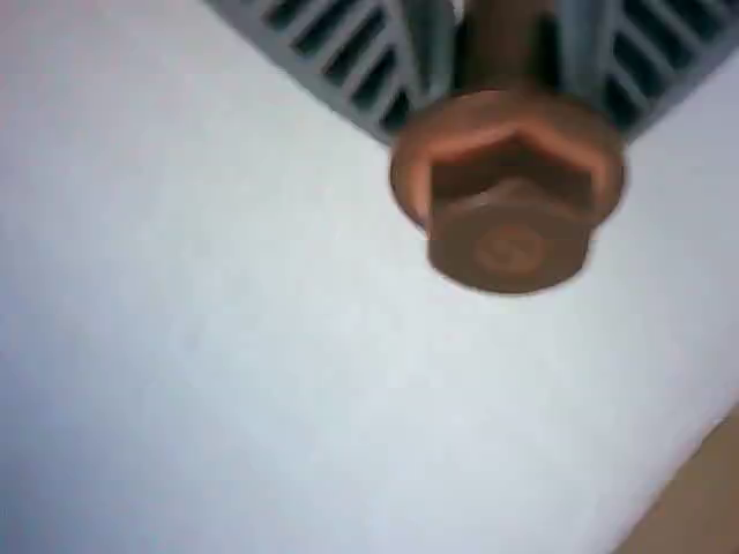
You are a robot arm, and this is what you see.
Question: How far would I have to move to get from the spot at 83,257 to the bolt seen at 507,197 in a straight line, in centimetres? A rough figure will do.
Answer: ~35 cm

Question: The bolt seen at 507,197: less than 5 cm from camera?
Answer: no

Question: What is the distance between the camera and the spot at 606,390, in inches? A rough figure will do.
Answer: It's 10 in away.

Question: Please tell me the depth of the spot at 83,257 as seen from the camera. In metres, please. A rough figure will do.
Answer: The spot at 83,257 sits about 0.35 m away.

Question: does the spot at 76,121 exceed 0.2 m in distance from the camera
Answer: yes

